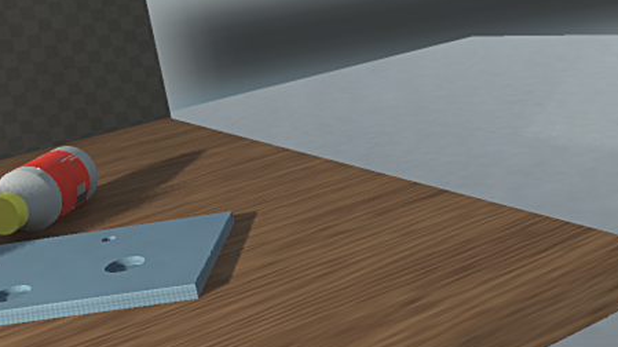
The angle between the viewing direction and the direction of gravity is 75°.
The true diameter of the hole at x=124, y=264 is 2.5 cm.
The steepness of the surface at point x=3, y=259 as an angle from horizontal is 1°.
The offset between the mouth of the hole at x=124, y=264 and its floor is 0.6 cm.
